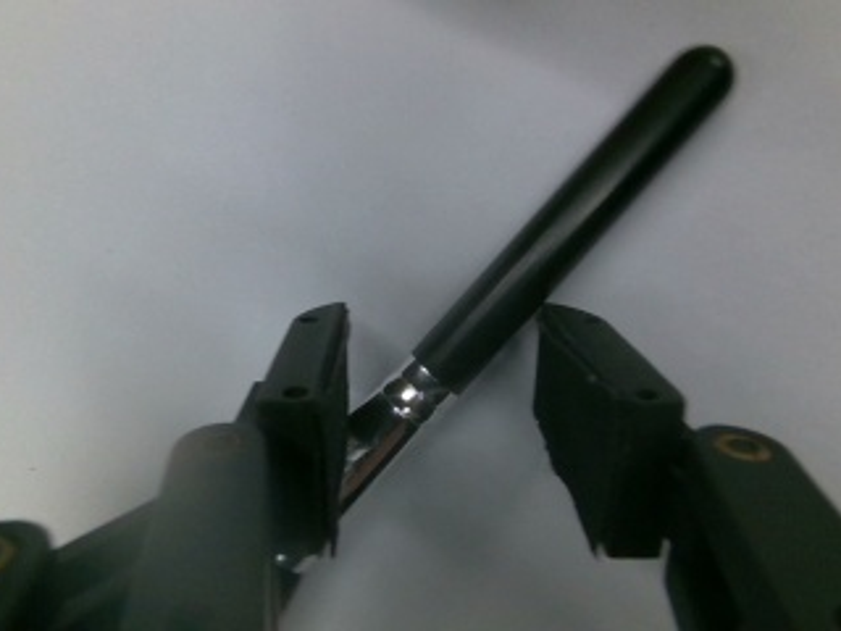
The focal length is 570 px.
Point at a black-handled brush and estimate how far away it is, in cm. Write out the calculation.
Position in the image: (553, 256)
Opposite edges: (501, 253), (548, 296)
Apparent span = sqrt((548 - 501)^2 + (296 - 253)^2) = 64 px
Real span: about 1.0 cm
Depth = focal length * real span / apparent span = 570 * 1.0 / 64 = 8.9 cm
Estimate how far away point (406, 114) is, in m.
0.115
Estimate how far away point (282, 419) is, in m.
0.070
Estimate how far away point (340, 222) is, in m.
0.118
